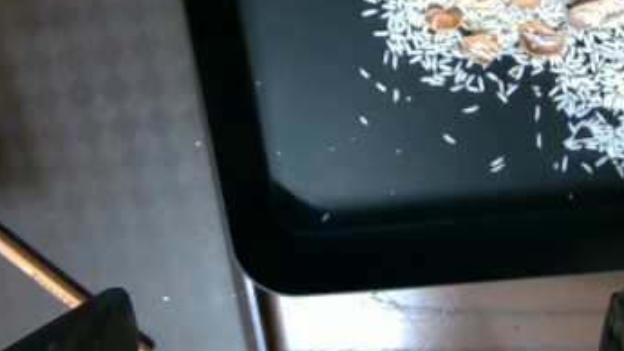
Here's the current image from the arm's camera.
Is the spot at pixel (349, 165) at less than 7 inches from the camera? Nope.
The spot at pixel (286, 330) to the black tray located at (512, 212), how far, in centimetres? Around 13.0 centimetres.
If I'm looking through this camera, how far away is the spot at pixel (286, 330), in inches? Around 12.3 inches.
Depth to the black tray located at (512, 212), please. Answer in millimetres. Around 267 millimetres.
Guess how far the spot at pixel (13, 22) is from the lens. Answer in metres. Around 0.277 metres.
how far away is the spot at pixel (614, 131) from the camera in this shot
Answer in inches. Around 9.7 inches.
